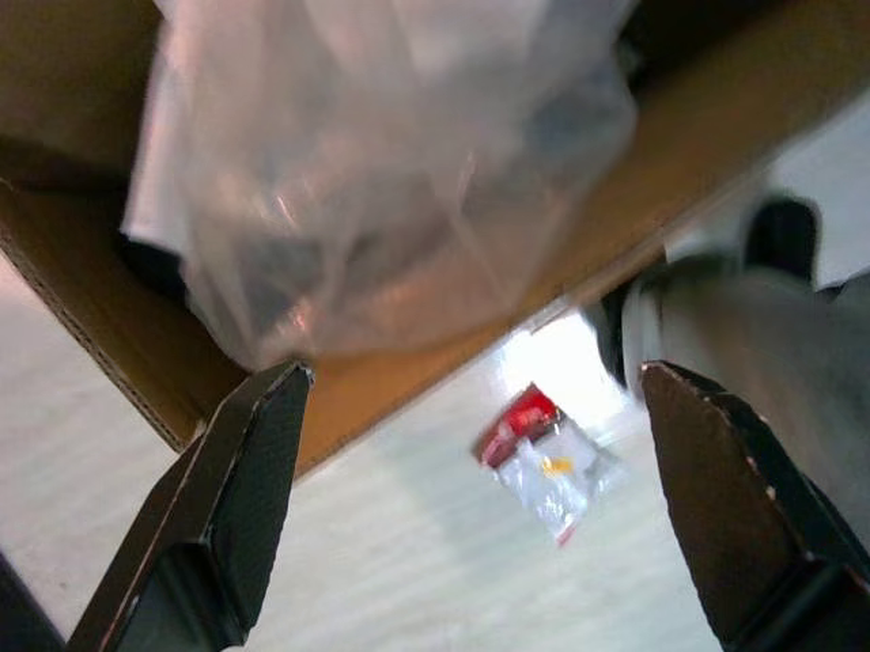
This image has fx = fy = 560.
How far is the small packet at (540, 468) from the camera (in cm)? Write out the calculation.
Physical size ≈ 11.3 cm
Endpoints: (516, 496), (579, 427)
Size in the image = √((579 - 516)² + (496 - 427)²) = 93 px
Distance = focal length × physical size / size in the image = 560 × 11.3 / 93 = 68.0 cm
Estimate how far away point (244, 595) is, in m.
0.08
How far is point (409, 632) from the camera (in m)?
0.74
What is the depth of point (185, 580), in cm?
6.7
